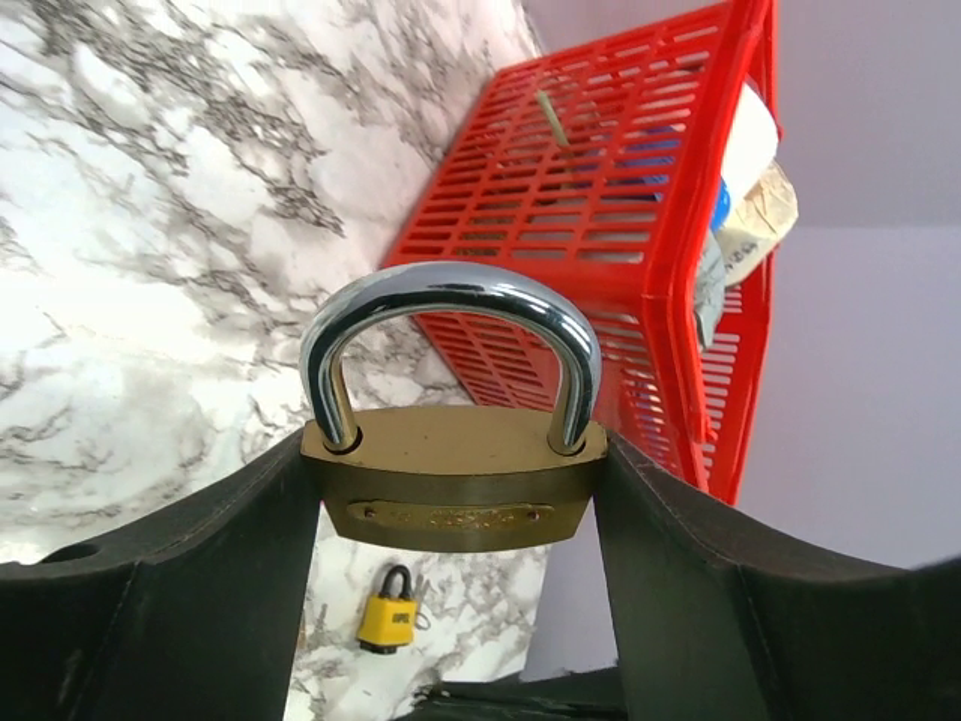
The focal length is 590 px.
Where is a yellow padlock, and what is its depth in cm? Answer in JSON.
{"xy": [385, 631], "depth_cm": 47.5}
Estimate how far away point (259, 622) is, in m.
0.100
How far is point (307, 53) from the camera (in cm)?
36.9
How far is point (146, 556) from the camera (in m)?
0.072
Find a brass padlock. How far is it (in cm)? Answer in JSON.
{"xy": [425, 476], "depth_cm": 12.5}
